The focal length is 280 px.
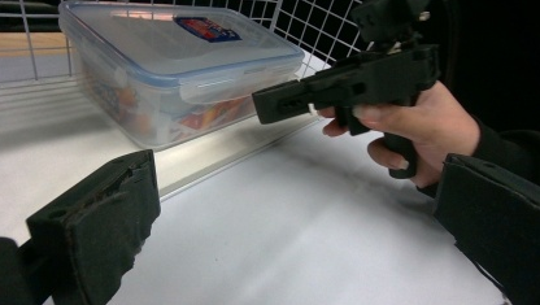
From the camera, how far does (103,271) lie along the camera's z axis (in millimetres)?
60

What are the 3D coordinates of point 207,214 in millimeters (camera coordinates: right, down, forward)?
(-46, 46, 207)

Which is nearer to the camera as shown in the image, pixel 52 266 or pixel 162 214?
pixel 52 266

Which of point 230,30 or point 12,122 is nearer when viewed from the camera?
point 12,122

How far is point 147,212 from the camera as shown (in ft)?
0.258

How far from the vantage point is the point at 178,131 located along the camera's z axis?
0.224m

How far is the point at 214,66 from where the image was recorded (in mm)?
209

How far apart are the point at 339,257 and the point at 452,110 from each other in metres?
0.147

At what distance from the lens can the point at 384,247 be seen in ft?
0.778

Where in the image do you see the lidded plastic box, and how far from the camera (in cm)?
(170, 68), 18.7 cm

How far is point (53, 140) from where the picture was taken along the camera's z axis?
197 millimetres

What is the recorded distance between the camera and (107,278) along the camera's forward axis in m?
0.061

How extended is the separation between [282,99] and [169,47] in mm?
93

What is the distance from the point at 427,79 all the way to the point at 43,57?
13.80 inches

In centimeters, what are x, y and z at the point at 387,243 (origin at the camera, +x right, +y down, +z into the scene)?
(10.1, 7.8, 24.2)

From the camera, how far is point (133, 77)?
0.587ft

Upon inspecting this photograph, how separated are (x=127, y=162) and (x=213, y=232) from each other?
13.5 cm

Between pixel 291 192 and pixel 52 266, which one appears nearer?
pixel 52 266
